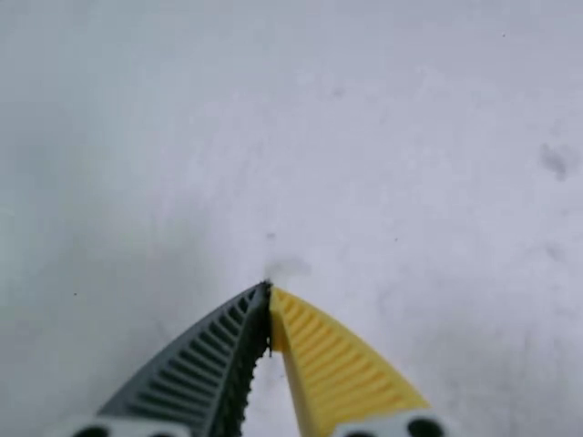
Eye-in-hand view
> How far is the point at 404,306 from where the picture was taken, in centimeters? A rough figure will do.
Estimated at 18 centimeters.
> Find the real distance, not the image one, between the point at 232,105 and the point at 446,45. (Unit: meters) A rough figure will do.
About 0.13 meters, straight-line.
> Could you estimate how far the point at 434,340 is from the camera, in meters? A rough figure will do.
Its depth is about 0.18 meters.
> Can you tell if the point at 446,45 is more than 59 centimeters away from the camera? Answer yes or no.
no
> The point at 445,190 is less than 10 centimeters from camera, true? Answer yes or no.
no
